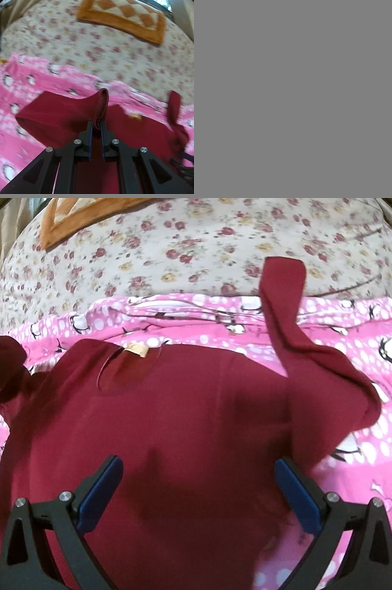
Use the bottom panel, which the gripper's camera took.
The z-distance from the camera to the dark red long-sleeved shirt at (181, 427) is 162mm.
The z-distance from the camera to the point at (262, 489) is 109mm.
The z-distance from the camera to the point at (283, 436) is 131mm.
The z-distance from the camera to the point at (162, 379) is 209mm.
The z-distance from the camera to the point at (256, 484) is 113mm.
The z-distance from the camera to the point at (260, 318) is 259mm.
